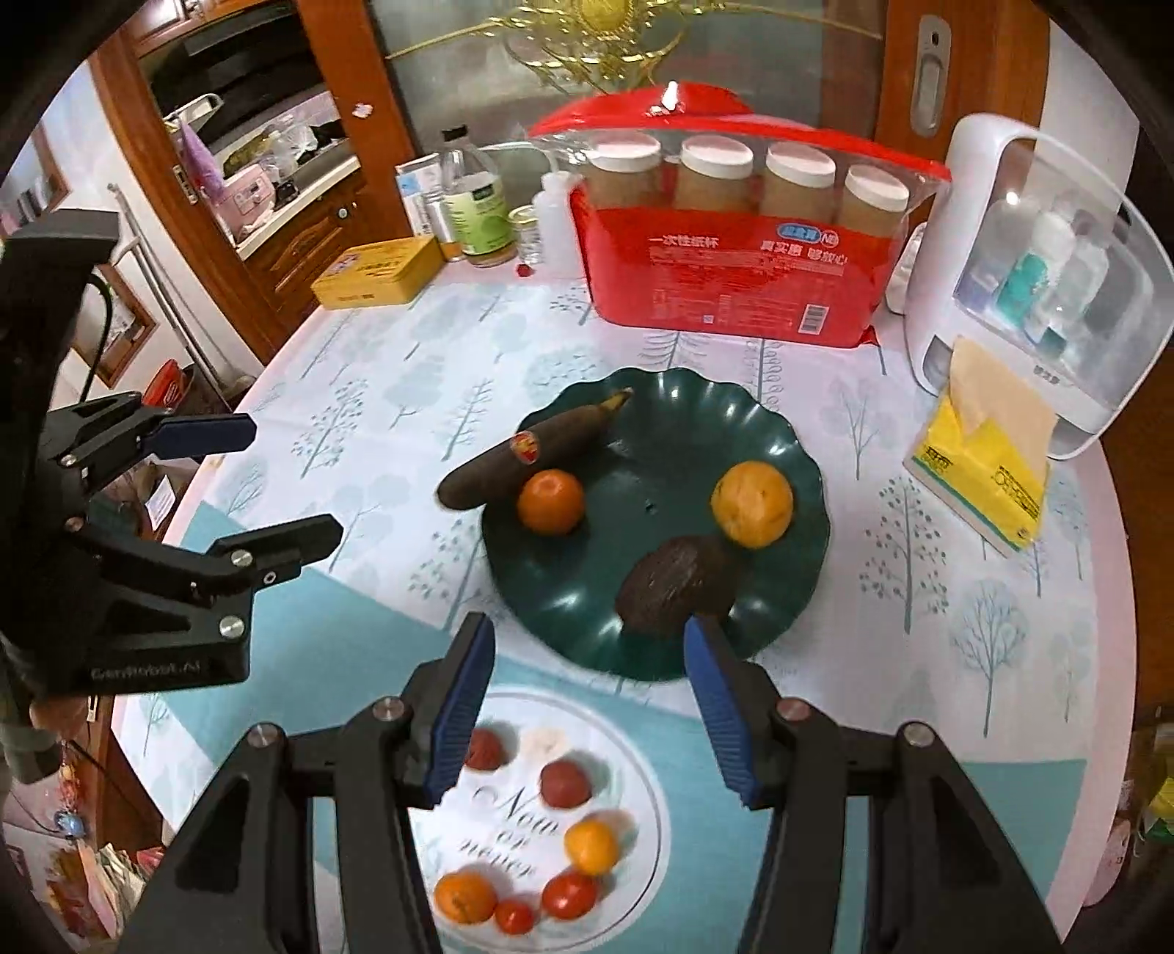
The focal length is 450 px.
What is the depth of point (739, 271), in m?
0.321
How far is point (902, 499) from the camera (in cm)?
29.9
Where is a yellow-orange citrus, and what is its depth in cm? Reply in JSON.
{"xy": [752, 503], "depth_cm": 26.3}
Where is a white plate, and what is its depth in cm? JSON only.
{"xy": [624, 748], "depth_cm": 24.9}
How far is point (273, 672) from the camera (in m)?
0.294
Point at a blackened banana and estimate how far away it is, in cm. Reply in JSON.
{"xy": [535, 456], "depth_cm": 30.6}
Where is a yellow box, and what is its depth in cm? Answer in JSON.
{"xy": [377, 272], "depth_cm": 47.5}
